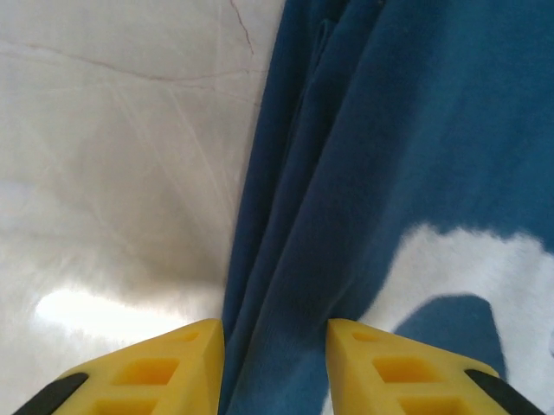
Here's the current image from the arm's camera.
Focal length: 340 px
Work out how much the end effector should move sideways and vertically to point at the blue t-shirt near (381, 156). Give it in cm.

right 2.6 / up 4.8

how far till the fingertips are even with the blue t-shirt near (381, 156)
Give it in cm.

1.2

